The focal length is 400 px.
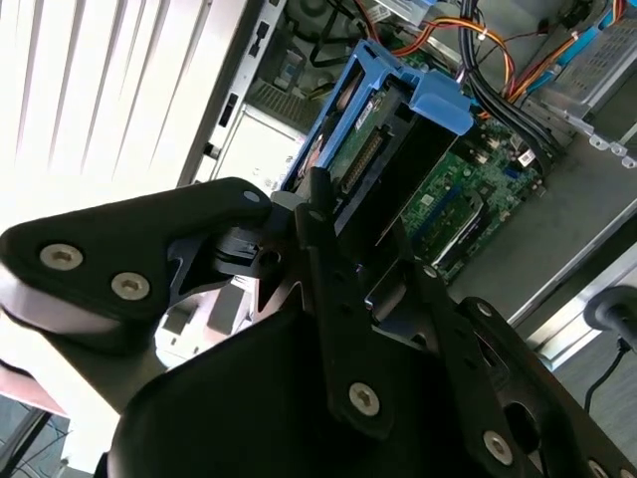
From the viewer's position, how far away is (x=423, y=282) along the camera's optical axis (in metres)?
0.11

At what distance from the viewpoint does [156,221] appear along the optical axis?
8.6cm

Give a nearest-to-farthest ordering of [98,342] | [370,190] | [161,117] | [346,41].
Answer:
[98,342] < [370,190] < [346,41] < [161,117]

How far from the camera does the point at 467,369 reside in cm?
8.3

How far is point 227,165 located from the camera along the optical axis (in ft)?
1.07

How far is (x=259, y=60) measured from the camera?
0.902 ft

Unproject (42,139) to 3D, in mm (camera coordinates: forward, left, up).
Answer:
(487, 344, 121)

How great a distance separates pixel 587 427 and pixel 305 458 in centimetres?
6.8

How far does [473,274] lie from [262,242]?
1.493 ft

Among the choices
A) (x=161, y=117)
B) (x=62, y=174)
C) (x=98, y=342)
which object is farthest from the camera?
(x=62, y=174)

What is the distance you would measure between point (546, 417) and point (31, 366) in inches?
4.27

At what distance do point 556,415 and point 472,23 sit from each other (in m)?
0.32

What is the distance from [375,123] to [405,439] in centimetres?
9.5

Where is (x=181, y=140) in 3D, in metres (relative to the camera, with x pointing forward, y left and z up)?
(0.301, 0.104, 0.074)

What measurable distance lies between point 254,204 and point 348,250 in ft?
0.14

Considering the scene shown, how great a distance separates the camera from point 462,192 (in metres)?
0.46

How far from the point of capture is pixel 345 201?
13.3 cm

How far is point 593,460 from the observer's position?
0.08 meters

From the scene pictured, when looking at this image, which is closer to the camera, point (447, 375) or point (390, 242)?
point (447, 375)

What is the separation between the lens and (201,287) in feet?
0.34

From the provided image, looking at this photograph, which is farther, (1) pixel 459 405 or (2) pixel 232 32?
(2) pixel 232 32

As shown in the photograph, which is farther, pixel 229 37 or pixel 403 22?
pixel 403 22

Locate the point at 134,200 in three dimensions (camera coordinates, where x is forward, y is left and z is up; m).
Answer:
(0.089, 0.041, 0.008)
